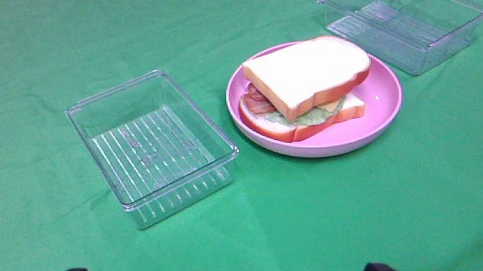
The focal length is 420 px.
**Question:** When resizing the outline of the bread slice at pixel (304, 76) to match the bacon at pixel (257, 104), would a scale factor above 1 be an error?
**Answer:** yes

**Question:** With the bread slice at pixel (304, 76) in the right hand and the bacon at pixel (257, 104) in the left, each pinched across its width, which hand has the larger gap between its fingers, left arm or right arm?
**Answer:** right arm

